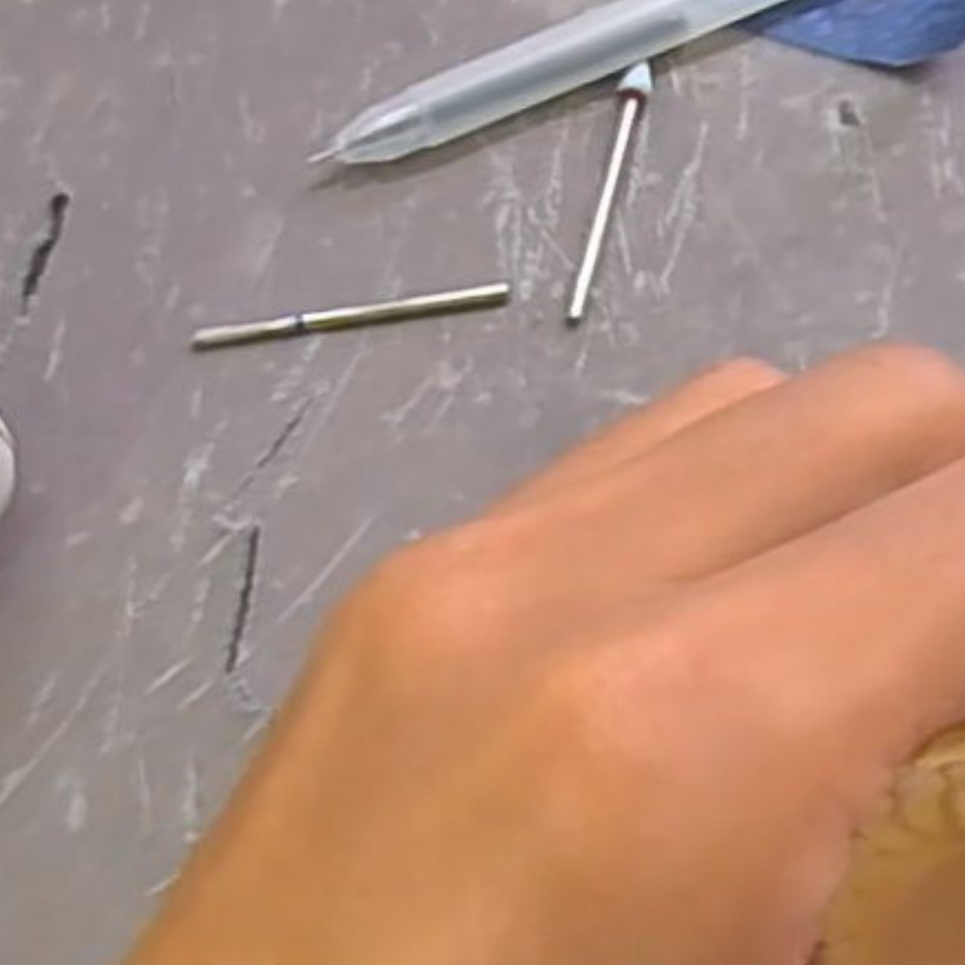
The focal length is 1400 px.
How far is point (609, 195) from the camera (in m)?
0.197
